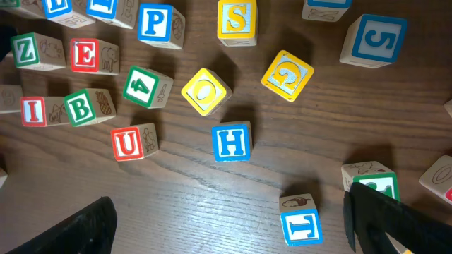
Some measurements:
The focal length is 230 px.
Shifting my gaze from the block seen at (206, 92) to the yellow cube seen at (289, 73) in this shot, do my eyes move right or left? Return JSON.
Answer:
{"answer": "right"}
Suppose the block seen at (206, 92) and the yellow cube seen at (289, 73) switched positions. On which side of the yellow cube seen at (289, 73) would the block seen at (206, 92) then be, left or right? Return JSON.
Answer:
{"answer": "right"}
